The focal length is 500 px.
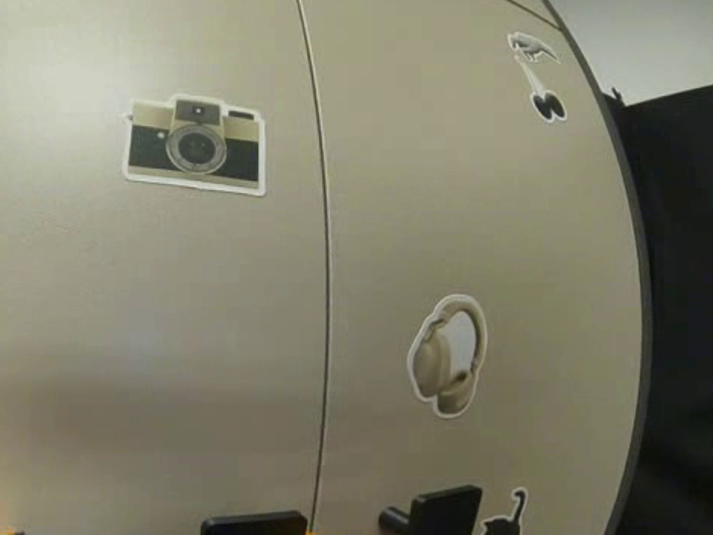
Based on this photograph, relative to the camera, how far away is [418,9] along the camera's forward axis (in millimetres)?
257

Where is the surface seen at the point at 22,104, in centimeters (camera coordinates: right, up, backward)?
(-10.8, 7.1, -13.3)

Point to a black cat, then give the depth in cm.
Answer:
(500, 534), 21.8 cm

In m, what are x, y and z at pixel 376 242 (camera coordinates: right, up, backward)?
(0.008, 0.011, -0.196)

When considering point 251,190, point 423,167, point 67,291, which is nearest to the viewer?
point 67,291

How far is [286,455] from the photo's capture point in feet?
0.53

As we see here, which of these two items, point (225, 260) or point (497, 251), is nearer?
point (225, 260)

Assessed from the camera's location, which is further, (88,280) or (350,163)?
(350,163)

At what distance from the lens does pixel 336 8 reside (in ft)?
0.73

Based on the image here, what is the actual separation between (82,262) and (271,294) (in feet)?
0.21

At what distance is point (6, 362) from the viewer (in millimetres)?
117

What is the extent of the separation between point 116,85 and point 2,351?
0.12 meters

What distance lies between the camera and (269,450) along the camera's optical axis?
0.16 metres

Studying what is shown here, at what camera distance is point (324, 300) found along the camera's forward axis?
178mm

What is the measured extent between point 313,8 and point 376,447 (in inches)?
8.95

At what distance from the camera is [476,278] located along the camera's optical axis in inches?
8.81

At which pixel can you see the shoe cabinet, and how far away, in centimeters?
(3, 350), 11.8 centimeters

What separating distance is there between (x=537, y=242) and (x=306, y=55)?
155 mm

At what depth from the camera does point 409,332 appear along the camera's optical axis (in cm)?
19.8
